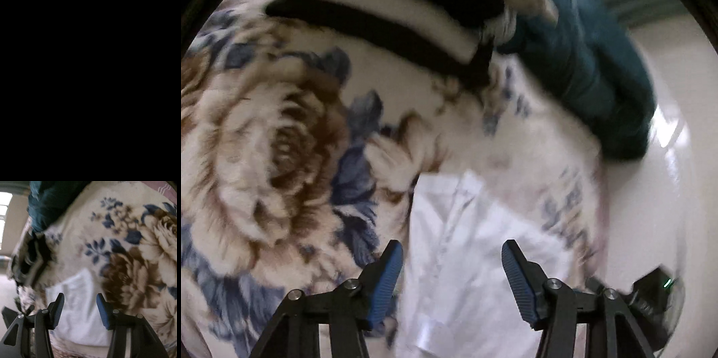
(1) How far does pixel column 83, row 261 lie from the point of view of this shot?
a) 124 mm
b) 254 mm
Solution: b) 254 mm
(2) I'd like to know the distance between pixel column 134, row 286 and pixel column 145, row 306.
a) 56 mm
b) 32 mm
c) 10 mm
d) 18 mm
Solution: a) 56 mm
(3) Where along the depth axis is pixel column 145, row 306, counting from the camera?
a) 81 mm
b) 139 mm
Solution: b) 139 mm
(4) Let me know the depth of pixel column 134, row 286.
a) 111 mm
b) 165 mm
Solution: b) 165 mm
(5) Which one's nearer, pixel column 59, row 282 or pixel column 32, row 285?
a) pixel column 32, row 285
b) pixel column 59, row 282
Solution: b) pixel column 59, row 282
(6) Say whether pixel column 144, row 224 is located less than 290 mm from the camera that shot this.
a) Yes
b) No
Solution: a) Yes
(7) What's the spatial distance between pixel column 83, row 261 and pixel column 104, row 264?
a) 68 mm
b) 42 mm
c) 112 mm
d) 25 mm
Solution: a) 68 mm
